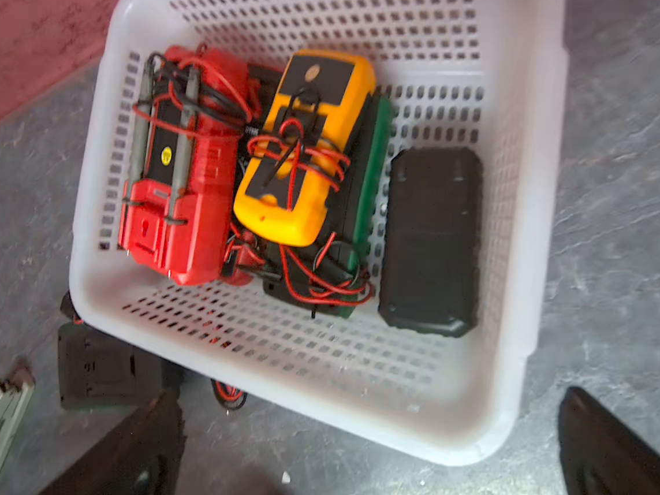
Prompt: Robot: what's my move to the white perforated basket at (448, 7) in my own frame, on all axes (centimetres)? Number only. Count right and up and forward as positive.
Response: +5.3, +7.5, +21.6

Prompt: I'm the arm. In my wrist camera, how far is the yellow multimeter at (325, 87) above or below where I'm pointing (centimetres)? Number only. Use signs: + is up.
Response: +2.5

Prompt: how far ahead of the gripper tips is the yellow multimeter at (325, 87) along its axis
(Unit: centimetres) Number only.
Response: 22.3

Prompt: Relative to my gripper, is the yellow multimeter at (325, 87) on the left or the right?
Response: left

